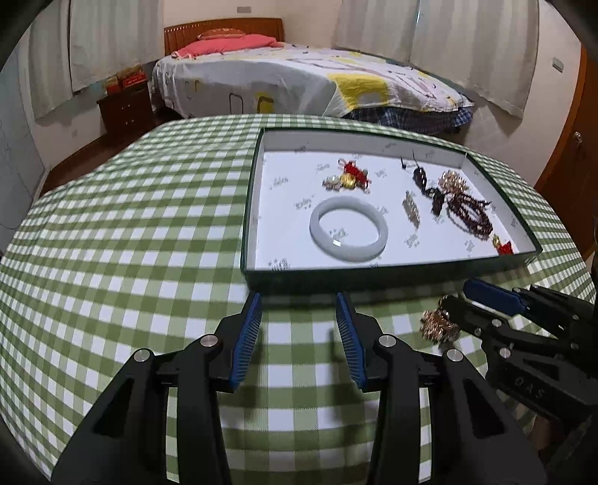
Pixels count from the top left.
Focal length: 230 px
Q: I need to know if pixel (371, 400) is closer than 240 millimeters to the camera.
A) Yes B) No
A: A
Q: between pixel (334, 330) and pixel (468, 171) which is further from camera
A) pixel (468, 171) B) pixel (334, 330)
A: A
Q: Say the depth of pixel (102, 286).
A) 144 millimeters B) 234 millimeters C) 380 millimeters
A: A
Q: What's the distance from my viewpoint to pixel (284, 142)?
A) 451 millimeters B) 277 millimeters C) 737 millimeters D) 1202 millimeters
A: B
